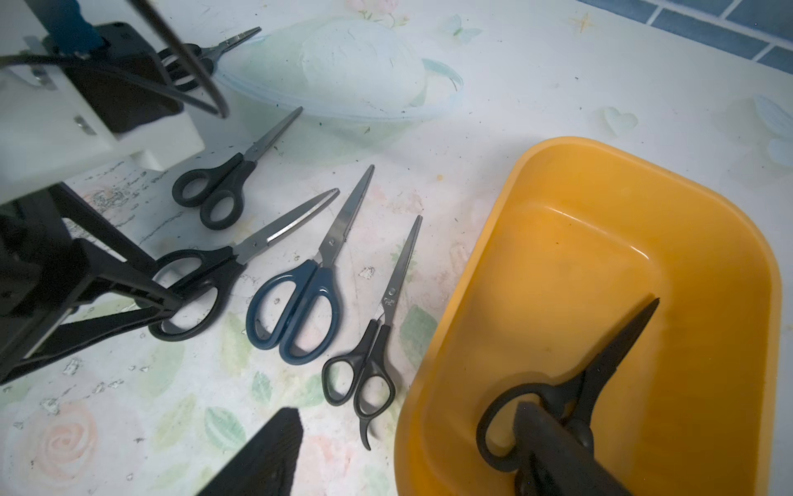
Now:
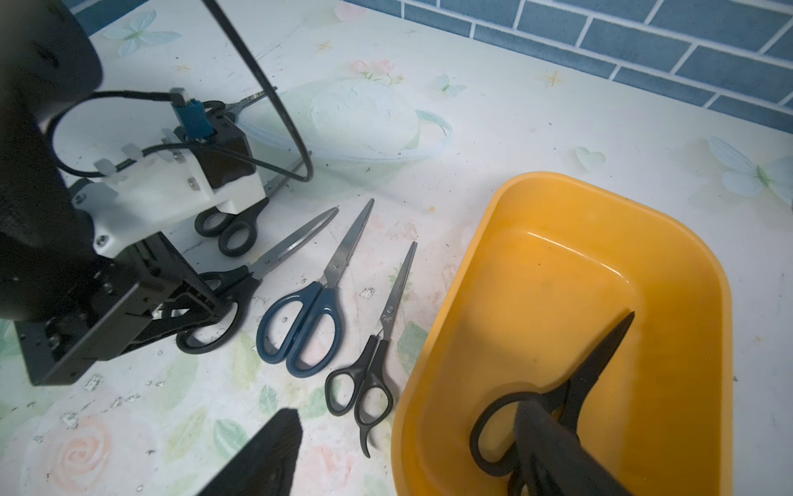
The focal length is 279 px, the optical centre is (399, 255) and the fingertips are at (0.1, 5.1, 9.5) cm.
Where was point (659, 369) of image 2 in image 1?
[684, 362]
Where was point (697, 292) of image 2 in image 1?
[738, 278]
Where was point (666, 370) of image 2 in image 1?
[692, 364]
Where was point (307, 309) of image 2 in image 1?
[301, 290]
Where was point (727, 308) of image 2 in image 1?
[776, 297]
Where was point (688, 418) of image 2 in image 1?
[716, 419]
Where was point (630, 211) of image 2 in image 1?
[669, 184]
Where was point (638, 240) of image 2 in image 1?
[674, 219]
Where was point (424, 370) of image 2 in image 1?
[434, 362]
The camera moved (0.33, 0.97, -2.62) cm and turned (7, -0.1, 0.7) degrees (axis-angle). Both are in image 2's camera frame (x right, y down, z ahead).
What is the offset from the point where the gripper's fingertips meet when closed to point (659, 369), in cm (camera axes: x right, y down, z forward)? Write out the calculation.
Match in image 1: (684, 362)
Lens distortion: small
Corrected for the turn = (684, 362) rotated by (-7, 0.1, -0.7) degrees = (703, 400)
Disparity in x = 703 − 659 = 44 px
Pixels from centre = 703 − 399 = 304 px
Depth = (focal length × move right − pixels from centre × move ahead) ÷ disparity = (279 × 0.33 − 304 × (-2.62)) ÷ 44 = (92.07 − (-796.48)) ÷ 44 = 888.55 ÷ 44 = 20.2 cm
Right of the camera ≈ 18.9 cm
Down from the camera ≈ 7.7 cm
Offset = (right, down, depth) − fingertips = (18.9, 7.7, 20.2) − (0.1, 5.1, 9.5) = (18.8, 2.6, 10.7) cm
Between the fingers? no
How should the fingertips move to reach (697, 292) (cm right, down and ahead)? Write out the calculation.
Match in image 1: (738, 278)
Lens distortion: small
Corrected for the turn = (738, 278) rotated by (-7, 0.1, -0.7) degrees = (745, 309)
Disparity in x = 745 − 697 = 48 px
Pixels from centre = 745 − 399 = 346 px
Depth = (focal length × move right − pixels from centre × move ahead) ÷ disparity = (279 × 0.33 − 346 × (-2.62)) ÷ 48 = (92.07 − (-906.52)) ÷ 48 = 998.59 ÷ 48 = 20.8 cm
Right of the camera ≈ 22.3 cm
Down from the camera ≈ 2.5 cm
Offset = (right, down, depth) − fingertips = (22.3, 2.5, 20.8) − (0.1, 5.1, 9.5) = (22.2, -2.6, 11.3) cm
Between the fingers? no
